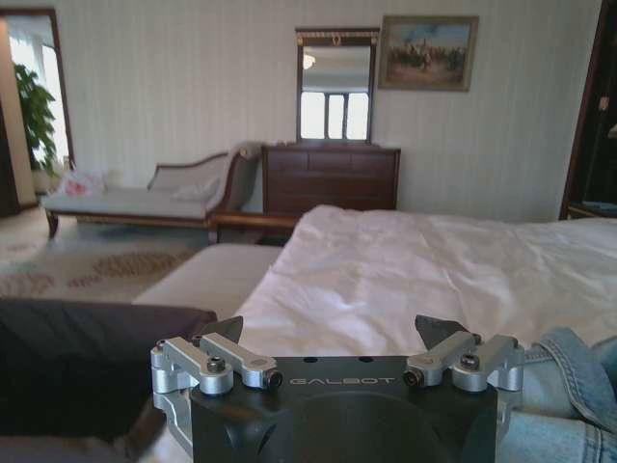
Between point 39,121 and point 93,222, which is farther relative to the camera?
point 39,121

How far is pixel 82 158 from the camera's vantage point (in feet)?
13.196

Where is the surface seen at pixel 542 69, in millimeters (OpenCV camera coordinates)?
(2063, -1479, 3341)

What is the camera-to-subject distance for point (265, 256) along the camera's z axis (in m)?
1.662

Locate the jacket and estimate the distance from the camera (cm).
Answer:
[564, 386], 35.3 cm

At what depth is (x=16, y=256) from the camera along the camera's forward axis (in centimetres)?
298.4

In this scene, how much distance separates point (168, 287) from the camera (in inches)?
50.97

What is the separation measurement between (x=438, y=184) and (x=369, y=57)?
134.8 centimetres

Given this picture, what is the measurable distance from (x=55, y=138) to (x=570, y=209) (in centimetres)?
585.5

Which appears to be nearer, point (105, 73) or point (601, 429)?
point (601, 429)

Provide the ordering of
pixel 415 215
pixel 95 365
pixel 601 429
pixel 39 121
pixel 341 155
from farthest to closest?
pixel 39 121
pixel 341 155
pixel 415 215
pixel 95 365
pixel 601 429

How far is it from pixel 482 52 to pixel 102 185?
12.282 feet

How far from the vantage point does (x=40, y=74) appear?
4762 millimetres

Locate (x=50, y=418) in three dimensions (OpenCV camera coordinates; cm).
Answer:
(-41.9, 29.4, 60.9)

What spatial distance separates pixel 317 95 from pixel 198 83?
46.69 inches

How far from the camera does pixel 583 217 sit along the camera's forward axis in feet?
7.612

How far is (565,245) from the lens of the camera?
4.468 ft

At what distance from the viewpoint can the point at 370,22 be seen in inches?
133.83
